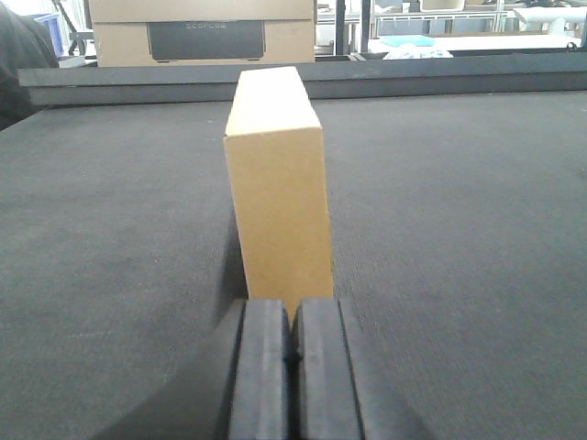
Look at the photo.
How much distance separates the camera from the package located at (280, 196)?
Seen from the camera, the package located at (280, 196) lies at a depth of 0.245 m.

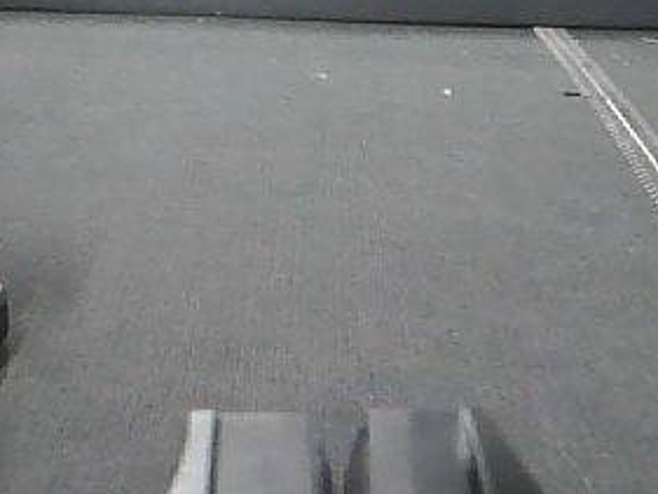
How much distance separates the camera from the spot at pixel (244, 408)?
Seen from the camera, the spot at pixel (244, 408) lies at a depth of 0.417 m.

